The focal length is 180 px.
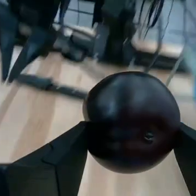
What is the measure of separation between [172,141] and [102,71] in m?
0.423

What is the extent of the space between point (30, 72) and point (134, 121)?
0.424 meters

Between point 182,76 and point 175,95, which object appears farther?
point 182,76

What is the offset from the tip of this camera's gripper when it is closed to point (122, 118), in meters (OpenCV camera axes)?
(-0.010, -0.010, -0.026)

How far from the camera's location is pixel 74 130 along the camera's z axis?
92 millimetres

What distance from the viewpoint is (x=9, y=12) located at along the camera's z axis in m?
0.215

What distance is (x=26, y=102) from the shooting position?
1.287 ft

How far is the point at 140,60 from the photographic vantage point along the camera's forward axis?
537mm

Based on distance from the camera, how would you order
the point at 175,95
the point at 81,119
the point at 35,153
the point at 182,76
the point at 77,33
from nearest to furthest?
the point at 35,153 → the point at 81,119 → the point at 175,95 → the point at 182,76 → the point at 77,33

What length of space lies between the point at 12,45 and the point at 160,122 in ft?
0.650

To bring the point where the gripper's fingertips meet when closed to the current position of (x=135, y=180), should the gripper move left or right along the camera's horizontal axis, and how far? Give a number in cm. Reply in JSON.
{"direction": "right", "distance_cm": 4.5}

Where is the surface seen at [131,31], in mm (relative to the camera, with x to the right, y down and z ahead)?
(93, -178, 472)

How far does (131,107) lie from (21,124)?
1.057ft

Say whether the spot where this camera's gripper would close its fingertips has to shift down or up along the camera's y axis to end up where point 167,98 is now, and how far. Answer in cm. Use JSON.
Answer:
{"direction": "up", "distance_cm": 1.9}

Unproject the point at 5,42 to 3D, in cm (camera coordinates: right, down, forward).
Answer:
(-10.3, -6.3, 21.0)

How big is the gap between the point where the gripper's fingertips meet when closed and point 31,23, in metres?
0.193

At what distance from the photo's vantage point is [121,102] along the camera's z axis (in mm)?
83

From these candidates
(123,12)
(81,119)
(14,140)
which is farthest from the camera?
(123,12)

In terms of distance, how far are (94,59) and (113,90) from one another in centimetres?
45.4

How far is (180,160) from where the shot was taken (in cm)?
9.0

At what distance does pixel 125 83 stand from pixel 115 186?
0.263m

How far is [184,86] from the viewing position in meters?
0.506

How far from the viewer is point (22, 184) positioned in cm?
4.4

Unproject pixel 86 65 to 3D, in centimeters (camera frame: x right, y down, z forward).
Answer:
(-3.1, -9.3, 50.6)

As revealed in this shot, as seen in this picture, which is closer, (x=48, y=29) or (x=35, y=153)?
(x=35, y=153)

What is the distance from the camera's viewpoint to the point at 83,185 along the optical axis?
0.961 feet

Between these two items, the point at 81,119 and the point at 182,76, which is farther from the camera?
the point at 182,76
